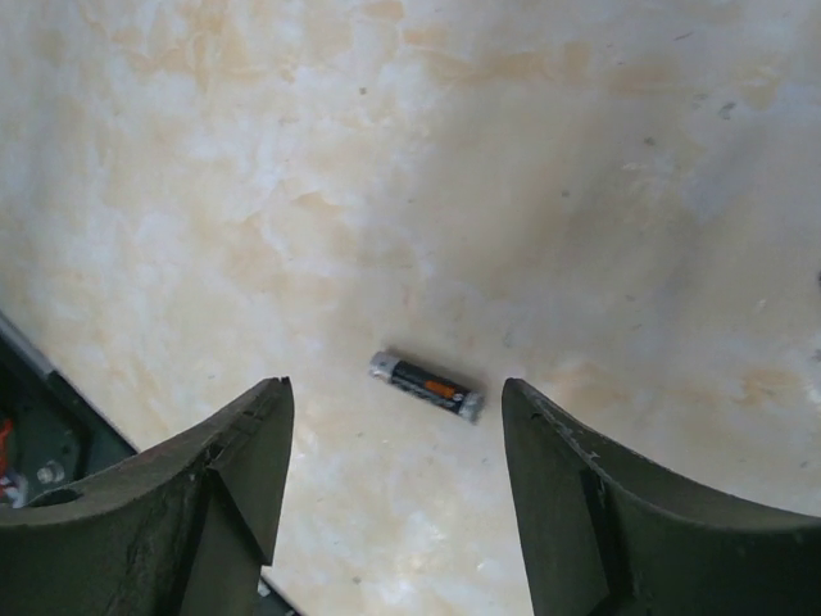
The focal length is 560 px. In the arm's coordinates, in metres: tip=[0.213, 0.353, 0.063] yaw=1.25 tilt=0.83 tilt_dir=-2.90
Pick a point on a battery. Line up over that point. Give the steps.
Battery: pixel (413, 379)
Spot straight below the gripper: (465, 348)
Error right in the picture ≈ -0.018 m
Error up in the picture ≈ -0.013 m
Picture right, in the arm's axes = (cos(yaw), sin(yaw)) = (cos(1.25), sin(1.25)) = (0.315, 0.949)
Picture up, in the arm's axes = (-sin(yaw), cos(yaw)) = (-0.949, 0.315)
Move = error right × picture right + error up × picture up = -0.018 × (0.315, 0.949) + (-0.013) × (-0.949, 0.315) = (0.007, -0.021) m
Goal = tip + move = (0.213, 0.353) + (0.007, -0.021) = (0.220, 0.332) m
Distance to move = √(0.007² + (-0.021)²) = 0.022 m
Lined up to begin with (within 0.02 m)? 0.022 ≥ 0.02, so no
